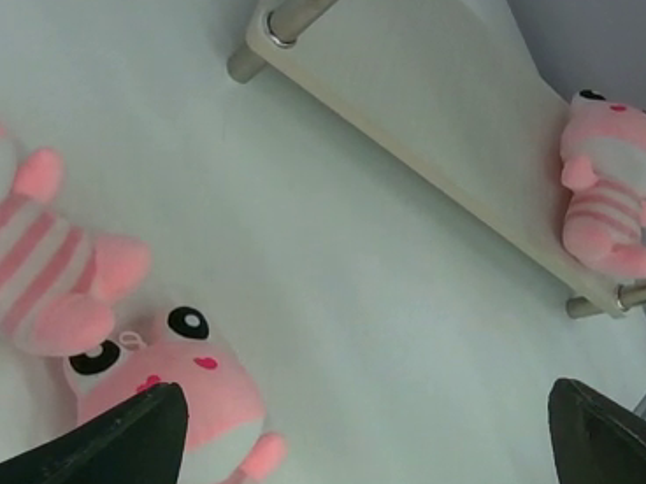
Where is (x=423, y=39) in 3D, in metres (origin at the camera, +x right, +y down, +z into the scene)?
(0.092, -0.183, 0.637)

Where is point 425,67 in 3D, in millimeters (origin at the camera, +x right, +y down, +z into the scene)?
(92, -155, 626)

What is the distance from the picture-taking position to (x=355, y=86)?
56.6 cm

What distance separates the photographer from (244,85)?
58.4 cm

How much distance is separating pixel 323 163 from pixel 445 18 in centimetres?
19.1

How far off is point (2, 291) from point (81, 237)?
0.063 metres

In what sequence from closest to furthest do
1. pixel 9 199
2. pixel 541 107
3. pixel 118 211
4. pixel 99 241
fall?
pixel 9 199, pixel 99 241, pixel 118 211, pixel 541 107

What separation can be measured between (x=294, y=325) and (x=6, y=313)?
0.231 metres

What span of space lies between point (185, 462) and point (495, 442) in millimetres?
365

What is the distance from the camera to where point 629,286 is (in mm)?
715

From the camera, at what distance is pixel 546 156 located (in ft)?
2.313

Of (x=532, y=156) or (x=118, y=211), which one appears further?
(x=532, y=156)

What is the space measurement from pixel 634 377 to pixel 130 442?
0.830 m

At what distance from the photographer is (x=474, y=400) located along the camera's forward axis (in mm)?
642

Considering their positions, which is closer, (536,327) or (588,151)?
(588,151)

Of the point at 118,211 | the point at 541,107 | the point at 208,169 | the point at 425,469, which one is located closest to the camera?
the point at 118,211

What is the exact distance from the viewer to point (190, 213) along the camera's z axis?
20.47 inches

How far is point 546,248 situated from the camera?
2.176 ft

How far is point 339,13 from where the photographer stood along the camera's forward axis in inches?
22.75

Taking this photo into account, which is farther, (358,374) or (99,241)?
(358,374)

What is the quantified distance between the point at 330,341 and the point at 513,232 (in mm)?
214

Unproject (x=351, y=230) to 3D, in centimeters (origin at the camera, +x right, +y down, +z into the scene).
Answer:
(2.6, -0.9, 61.0)

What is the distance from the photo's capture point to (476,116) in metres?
0.653
